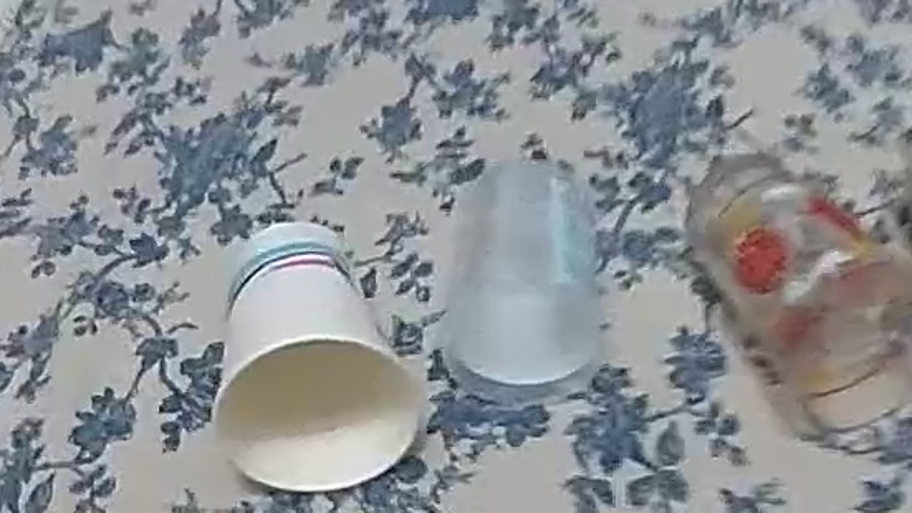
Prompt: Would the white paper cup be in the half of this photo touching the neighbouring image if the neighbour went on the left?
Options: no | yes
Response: yes

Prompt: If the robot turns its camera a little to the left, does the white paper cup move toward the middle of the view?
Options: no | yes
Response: yes

